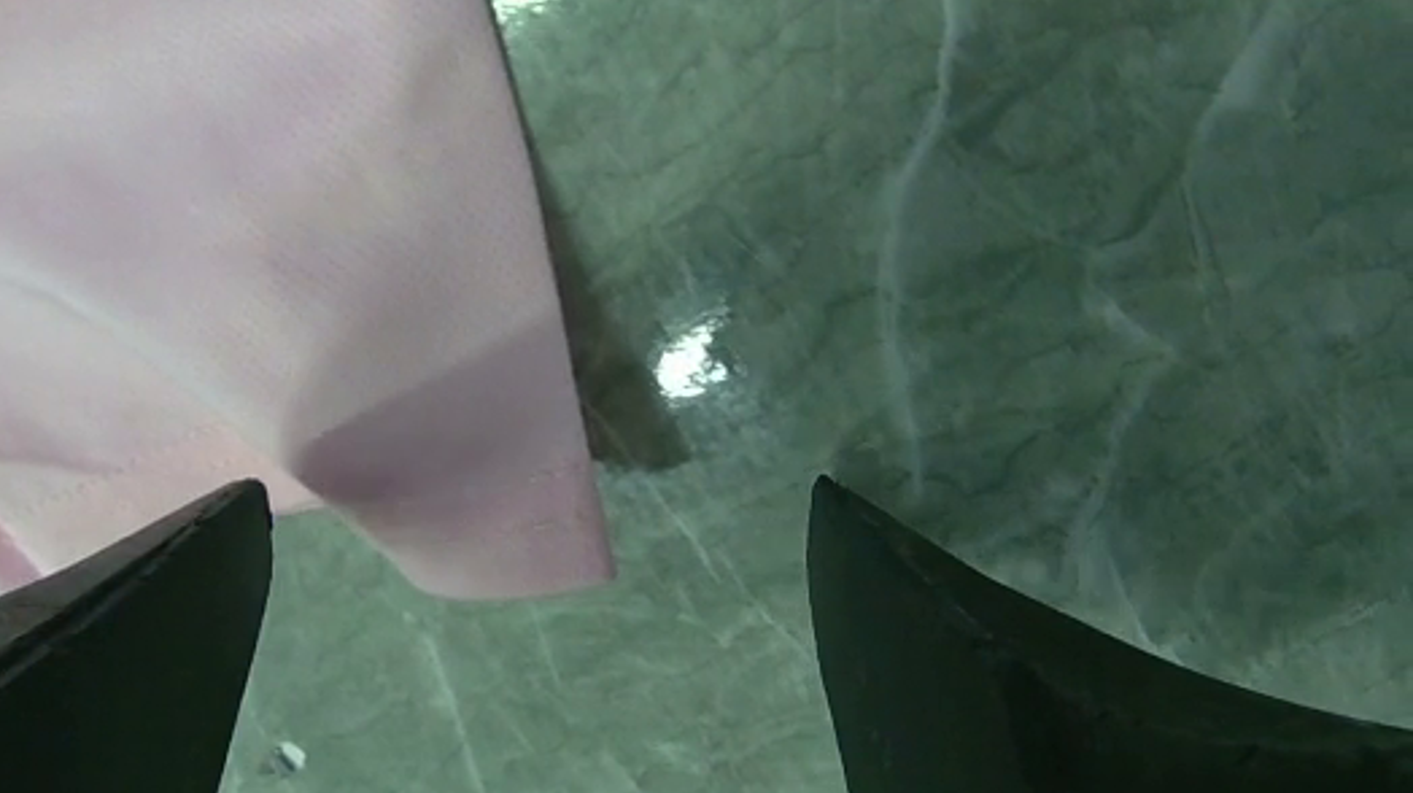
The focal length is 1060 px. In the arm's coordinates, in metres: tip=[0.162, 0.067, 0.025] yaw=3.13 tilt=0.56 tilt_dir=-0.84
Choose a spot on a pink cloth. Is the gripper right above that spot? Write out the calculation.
Pink cloth: pixel (109, 182)
Spot straight below the gripper: (582, 453)
Error right in the picture ≈ -0.083 m
Error up in the picture ≈ 0.034 m
Picture right, in the arm's axes = (cos(yaw), sin(yaw)) = (cos(3.13), sin(3.13)) = (-1.000, 0.012)
Picture up, in the arm's axes = (-sin(yaw), cos(yaw)) = (-0.012, -1.000)
Move = error right · picture right + error up · picture up = -0.083 · (-1.000, 0.012) + 0.034 · (-0.012, -1.000) = (0.083, -0.035) m
New position = tip + move = (0.162, 0.067) + (0.083, -0.035) = (0.245, 0.032) m
Distance to move = √(0.083² + (-0.035)²) = 0.090 m
Lined up (within 0.02 m)? 0.090 ≥ 0.02, so no
